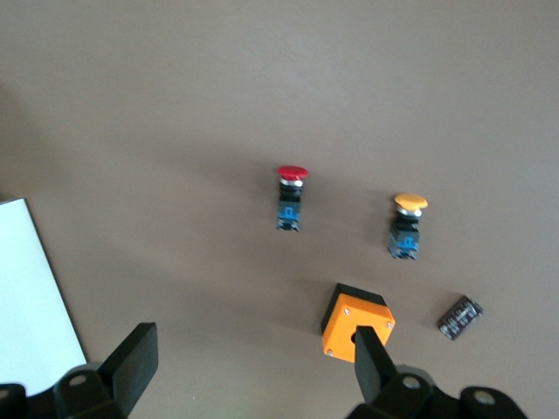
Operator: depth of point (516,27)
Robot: approx. 39 cm
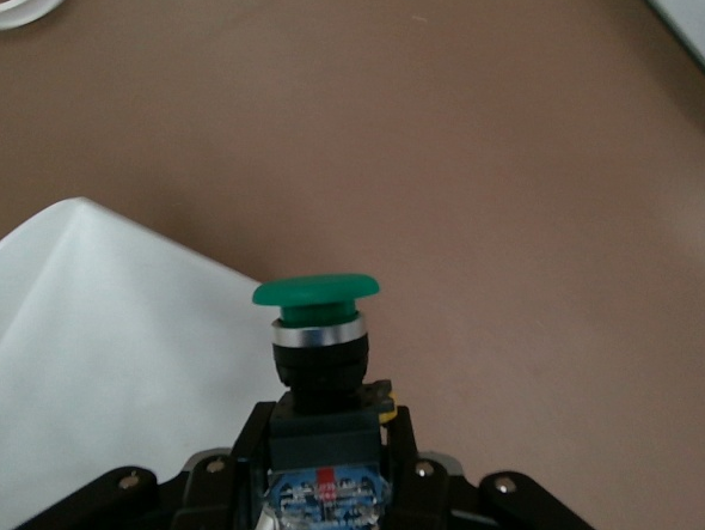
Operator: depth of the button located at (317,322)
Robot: approx. 13 cm
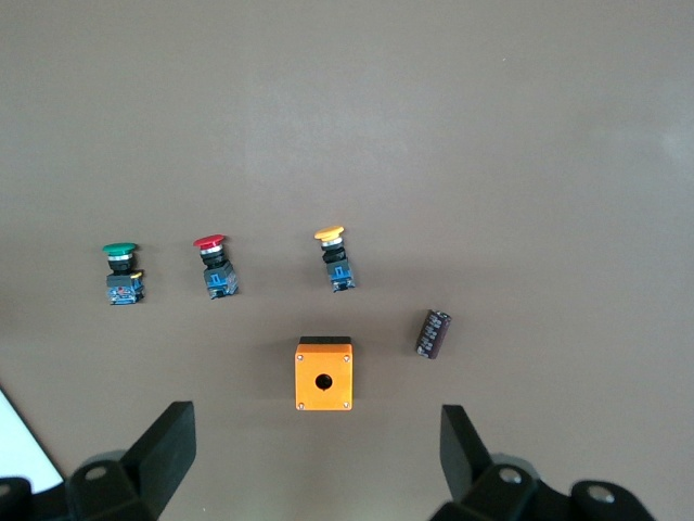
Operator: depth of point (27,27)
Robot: approx. 51 cm
